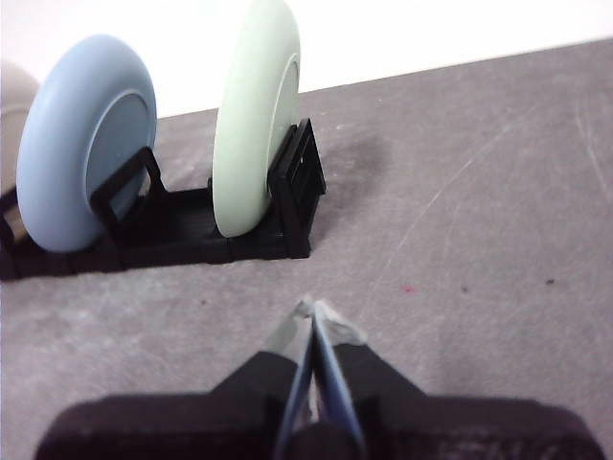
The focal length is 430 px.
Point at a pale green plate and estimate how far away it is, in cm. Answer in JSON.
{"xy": [254, 114], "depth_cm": 28.5}
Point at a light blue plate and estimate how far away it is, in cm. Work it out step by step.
Position in the image: (85, 145)
Opposite edges: (28, 235), (133, 51)
Size in the image = sqrt((133 - 28)^2 + (235 - 51)^2) = 212 px
Physical size ≈ 18.1 cm
Depth = focal length * physical size / size in the image = 430 * 18.1 / 212 = 36.7 cm
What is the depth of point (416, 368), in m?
0.25
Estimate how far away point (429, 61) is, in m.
0.71
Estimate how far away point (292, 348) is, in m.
0.10
